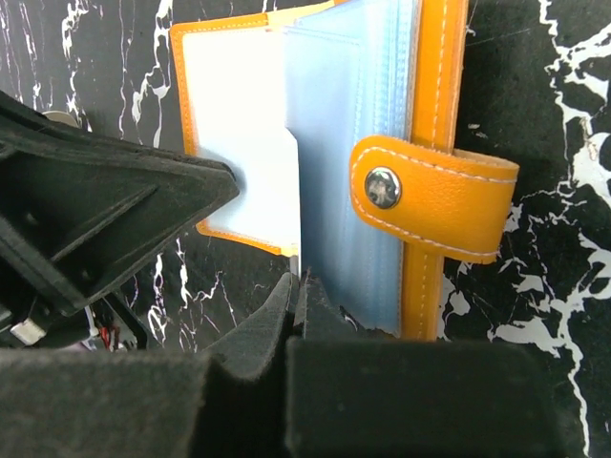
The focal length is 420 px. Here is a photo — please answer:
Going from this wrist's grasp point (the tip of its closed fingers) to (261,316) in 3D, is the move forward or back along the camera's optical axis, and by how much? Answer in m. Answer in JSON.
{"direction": "back", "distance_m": 0.049}

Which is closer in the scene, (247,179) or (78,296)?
(78,296)

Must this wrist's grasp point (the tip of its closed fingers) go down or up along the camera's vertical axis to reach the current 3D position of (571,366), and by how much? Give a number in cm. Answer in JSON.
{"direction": "down", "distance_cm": 2.2}

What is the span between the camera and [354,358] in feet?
0.11

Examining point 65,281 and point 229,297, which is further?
point 229,297

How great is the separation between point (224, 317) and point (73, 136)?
134 mm

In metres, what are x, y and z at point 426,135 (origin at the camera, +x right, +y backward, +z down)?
(0.029, -0.098, -0.022)

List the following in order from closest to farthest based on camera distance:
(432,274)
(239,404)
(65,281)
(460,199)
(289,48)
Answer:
(239,404), (460,199), (432,274), (289,48), (65,281)

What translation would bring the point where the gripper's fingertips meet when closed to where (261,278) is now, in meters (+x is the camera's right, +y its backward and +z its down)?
(-0.021, -0.069, 0.007)

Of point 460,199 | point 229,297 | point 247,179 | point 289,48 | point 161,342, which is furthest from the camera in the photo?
point 161,342

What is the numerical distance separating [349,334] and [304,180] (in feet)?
0.21

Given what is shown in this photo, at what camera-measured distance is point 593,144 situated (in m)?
0.10

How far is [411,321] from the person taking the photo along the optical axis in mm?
116

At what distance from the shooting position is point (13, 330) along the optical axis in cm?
14.7

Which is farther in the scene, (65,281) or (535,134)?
(65,281)

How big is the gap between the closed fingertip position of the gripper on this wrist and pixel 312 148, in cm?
4.8

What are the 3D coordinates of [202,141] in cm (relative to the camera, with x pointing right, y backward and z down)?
(-4.9, -19.9, -4.2)

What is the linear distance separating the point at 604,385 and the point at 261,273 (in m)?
0.15

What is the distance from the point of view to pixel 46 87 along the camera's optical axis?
0.37 metres

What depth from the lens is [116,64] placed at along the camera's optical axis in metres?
0.27

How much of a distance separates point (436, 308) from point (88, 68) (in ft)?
0.98

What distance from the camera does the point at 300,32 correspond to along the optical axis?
0.13 metres

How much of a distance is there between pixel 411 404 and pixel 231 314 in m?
0.23

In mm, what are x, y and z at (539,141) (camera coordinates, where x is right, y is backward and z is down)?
(64, -111, -24)

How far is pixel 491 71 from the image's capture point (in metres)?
0.12

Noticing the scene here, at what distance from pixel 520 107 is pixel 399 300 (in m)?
0.06

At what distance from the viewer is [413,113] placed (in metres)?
0.10
